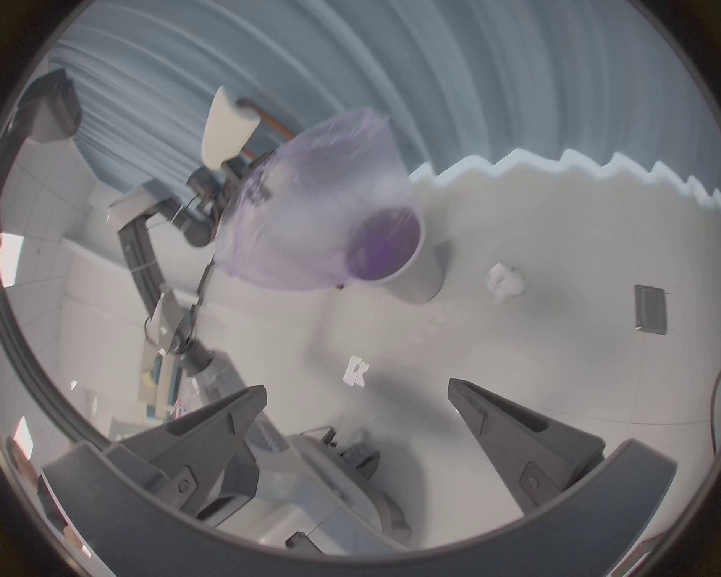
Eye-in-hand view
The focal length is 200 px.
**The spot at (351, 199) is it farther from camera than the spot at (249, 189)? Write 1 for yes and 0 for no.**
1

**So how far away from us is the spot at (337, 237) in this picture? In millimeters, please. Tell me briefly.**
Maybe 399 millimeters.

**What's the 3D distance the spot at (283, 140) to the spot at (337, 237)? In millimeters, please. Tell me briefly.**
Approximately 751 millimeters.

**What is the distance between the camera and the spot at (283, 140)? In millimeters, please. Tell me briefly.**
Around 754 millimeters.

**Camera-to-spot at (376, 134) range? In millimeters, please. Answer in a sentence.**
The camera is 299 millimeters from the spot at (376, 134).

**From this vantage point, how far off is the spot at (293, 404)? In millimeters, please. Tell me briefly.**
Estimated at 758 millimeters.

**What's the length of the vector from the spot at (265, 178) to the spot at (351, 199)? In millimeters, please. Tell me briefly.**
162 millimeters or so.

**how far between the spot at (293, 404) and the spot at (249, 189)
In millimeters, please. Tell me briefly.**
Somewhere around 825 millimeters.

